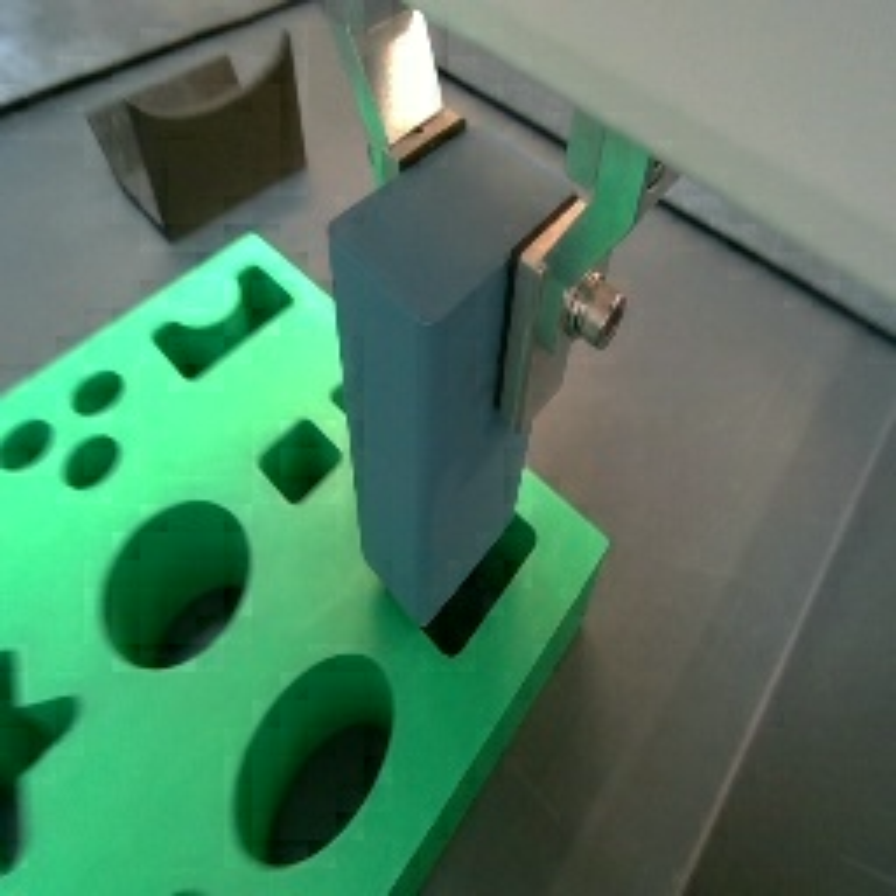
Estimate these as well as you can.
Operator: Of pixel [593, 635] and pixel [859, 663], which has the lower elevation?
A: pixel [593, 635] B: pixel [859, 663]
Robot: A: pixel [593, 635]
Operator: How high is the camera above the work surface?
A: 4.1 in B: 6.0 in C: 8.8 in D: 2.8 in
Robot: C: 8.8 in
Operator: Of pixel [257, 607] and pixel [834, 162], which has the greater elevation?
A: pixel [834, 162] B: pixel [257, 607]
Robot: A: pixel [834, 162]
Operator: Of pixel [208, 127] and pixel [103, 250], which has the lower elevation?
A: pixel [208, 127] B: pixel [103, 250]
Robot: B: pixel [103, 250]
